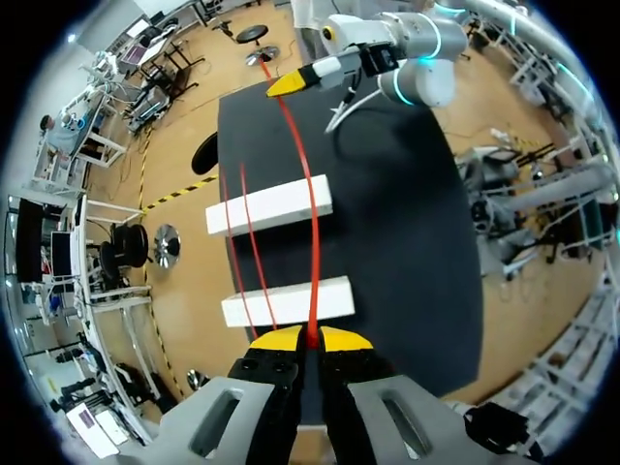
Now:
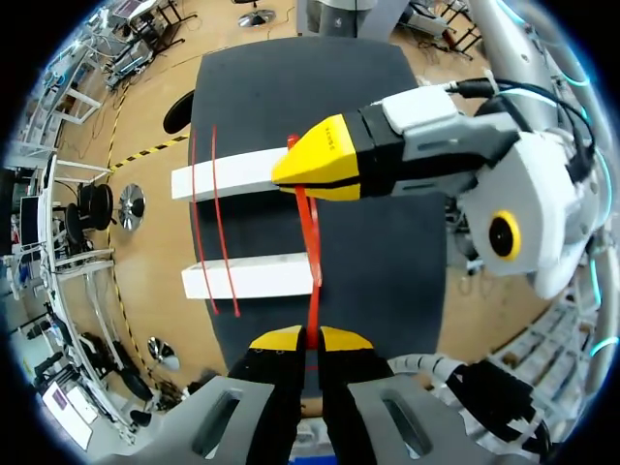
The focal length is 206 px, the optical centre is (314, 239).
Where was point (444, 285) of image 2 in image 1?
[480, 292]
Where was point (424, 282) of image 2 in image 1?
[461, 292]
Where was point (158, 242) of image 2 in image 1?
[195, 279]
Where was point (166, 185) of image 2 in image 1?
[200, 224]
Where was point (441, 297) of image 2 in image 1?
[479, 305]
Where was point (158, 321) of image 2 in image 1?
[197, 353]
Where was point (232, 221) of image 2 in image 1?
[268, 253]
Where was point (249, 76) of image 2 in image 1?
[266, 113]
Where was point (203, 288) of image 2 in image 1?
[244, 316]
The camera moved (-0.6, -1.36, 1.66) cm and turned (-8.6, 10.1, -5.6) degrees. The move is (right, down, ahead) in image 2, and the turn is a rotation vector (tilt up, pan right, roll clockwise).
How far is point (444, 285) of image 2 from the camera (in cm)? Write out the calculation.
In image 1: (480, 292)
Lens distortion: too large to triangulate
Estimated depth: about 52.3 cm
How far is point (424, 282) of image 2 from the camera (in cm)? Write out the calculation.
In image 1: (461, 292)
Lens distortion: too large to triangulate
Estimated depth: about 51.9 cm
